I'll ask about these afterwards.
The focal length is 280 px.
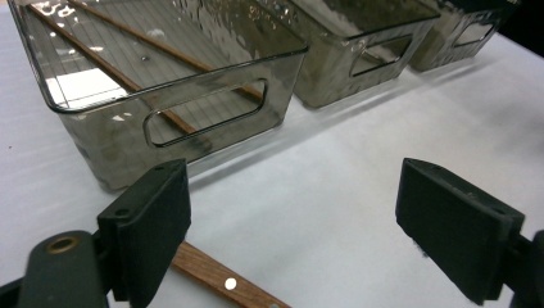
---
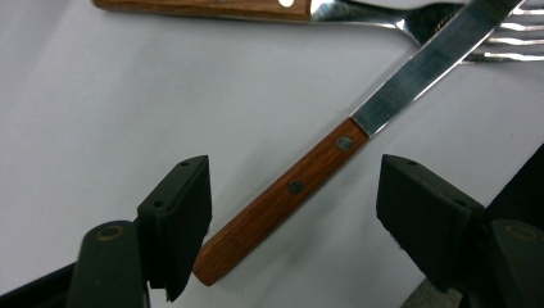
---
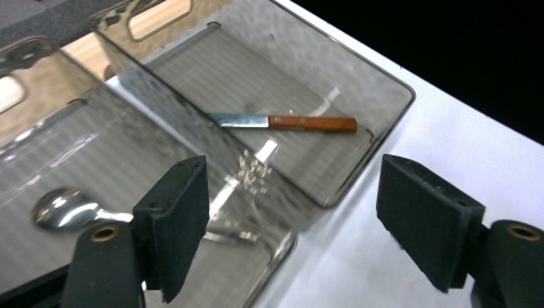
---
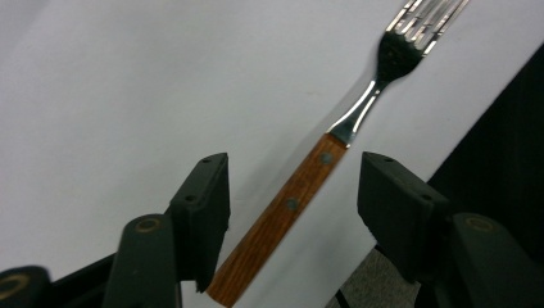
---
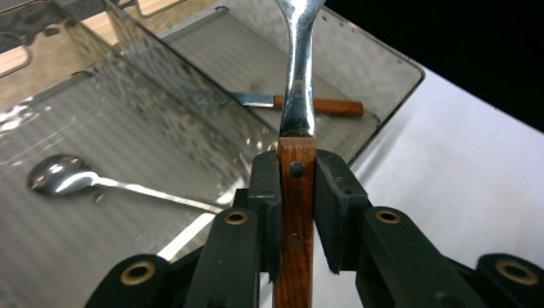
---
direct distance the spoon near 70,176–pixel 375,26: 55.0 centimeters.
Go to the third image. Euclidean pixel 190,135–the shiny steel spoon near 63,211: 12.0 centimeters.
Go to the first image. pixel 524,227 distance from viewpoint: 22.9 centimeters.
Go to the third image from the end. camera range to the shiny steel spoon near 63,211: 22.6 centimeters.
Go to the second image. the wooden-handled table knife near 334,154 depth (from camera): 12.2 centimeters.
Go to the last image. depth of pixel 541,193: 29.7 centimeters.
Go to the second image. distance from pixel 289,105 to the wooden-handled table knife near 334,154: 3.0 centimeters.
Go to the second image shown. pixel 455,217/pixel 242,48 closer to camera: Pixel 455,217.
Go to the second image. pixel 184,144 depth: 13.3 centimeters.
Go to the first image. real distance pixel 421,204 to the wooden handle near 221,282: 11.3 centimeters.
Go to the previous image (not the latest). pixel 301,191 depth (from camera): 14.6 centimeters.
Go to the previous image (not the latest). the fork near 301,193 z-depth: 14.6 centimeters.
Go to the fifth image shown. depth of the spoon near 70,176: 22.2 centimeters.
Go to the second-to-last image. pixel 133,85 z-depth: 14.4 centimeters.
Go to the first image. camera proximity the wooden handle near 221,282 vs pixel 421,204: Pixel 421,204.
